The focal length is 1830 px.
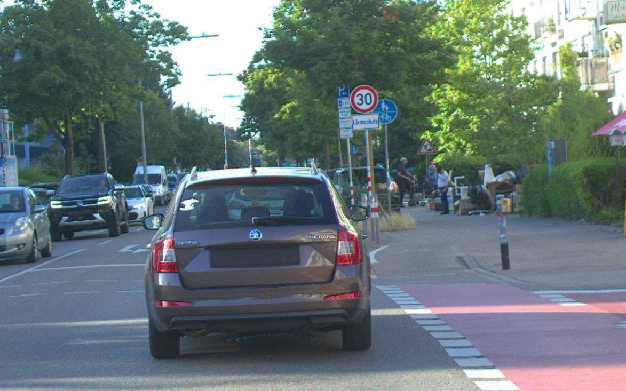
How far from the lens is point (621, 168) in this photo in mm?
37044

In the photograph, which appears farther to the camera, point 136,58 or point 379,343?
point 136,58

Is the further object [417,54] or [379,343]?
[417,54]

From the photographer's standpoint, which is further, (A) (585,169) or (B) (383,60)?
(B) (383,60)

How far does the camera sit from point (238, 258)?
12.9 metres

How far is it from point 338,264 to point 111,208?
37507mm

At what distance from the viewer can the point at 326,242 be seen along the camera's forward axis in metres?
12.9

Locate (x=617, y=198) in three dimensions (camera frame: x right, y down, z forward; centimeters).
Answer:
(619, 5, 3720)

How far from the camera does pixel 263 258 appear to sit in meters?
12.9

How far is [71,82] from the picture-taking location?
70.1m

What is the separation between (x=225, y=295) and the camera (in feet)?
41.9

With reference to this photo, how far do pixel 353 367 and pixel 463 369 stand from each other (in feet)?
2.74

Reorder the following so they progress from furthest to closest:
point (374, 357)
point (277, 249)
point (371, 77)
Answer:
point (371, 77)
point (374, 357)
point (277, 249)

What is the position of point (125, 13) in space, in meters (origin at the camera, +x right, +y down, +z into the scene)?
(-7.72, -7.44, 75.16)

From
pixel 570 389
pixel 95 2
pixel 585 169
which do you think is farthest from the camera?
pixel 95 2

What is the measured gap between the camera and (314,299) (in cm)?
1293

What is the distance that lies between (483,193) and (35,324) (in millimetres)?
35864

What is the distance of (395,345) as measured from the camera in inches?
577

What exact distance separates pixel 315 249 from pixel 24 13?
57941 mm

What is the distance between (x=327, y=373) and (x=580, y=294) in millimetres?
7831

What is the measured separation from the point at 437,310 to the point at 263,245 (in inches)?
217

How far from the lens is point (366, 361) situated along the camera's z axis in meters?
13.7

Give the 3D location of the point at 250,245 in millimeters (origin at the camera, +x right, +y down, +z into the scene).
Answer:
(-441, 349, 12924)
